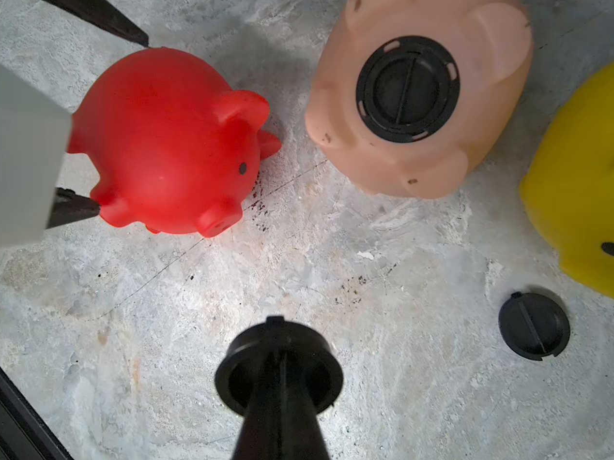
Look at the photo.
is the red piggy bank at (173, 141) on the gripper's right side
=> No.
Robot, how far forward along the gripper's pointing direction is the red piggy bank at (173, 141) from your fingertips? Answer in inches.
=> Roughly 4.0 inches.
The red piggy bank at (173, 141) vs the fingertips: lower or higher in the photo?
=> Higher.
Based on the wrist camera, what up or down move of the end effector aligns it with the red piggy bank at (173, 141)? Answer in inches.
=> 1.2 inches up.
